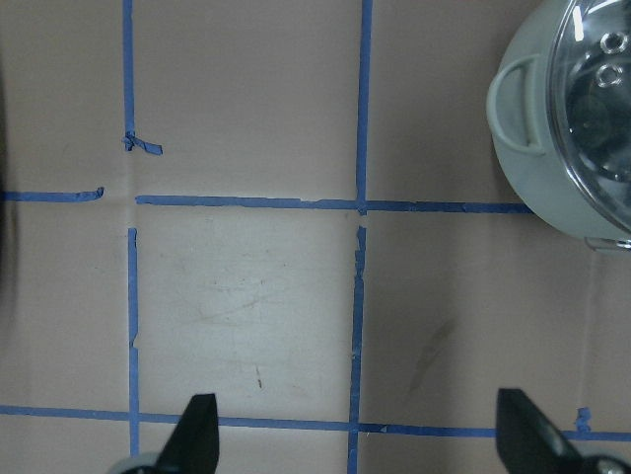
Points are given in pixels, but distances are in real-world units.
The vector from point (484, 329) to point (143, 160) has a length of 39.4cm.
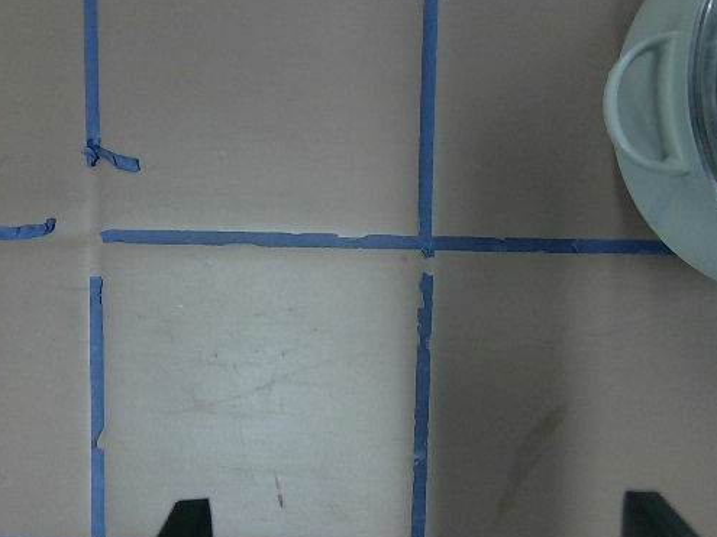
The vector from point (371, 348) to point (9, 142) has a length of 30.1cm.
